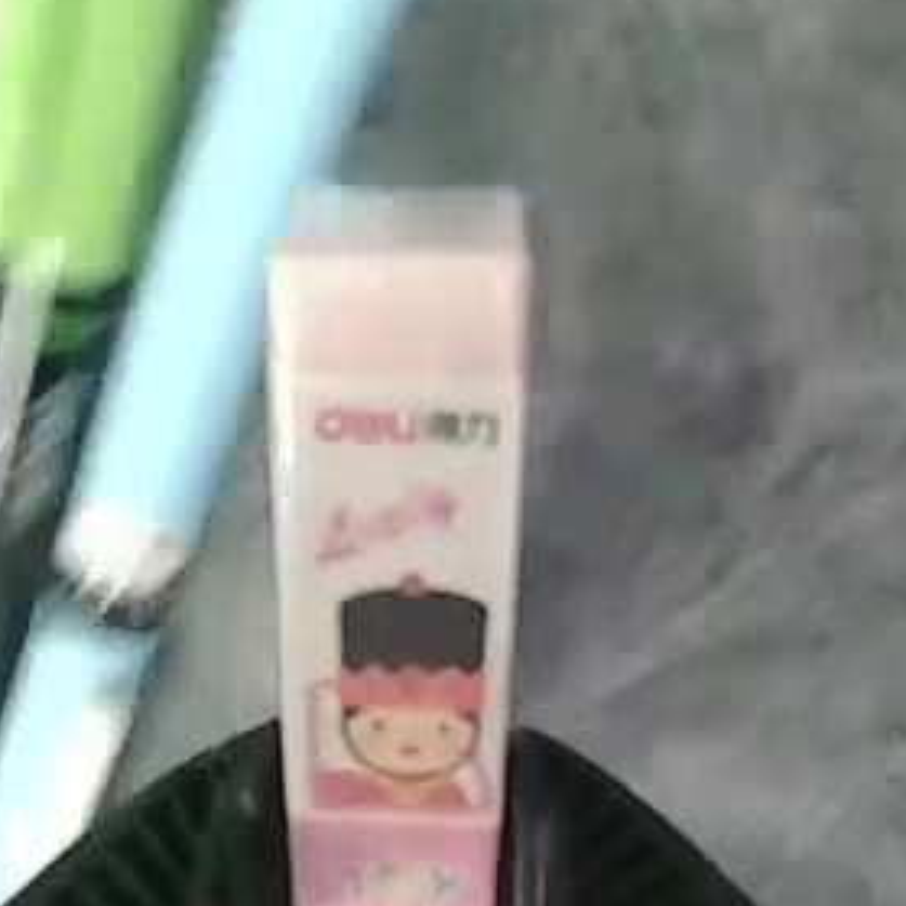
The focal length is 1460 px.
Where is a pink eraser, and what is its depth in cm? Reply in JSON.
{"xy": [397, 582], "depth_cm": 10.5}
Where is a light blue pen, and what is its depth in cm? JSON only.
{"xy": [235, 193], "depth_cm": 12.4}
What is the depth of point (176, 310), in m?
0.129
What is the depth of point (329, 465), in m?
0.100
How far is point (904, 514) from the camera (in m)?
0.148
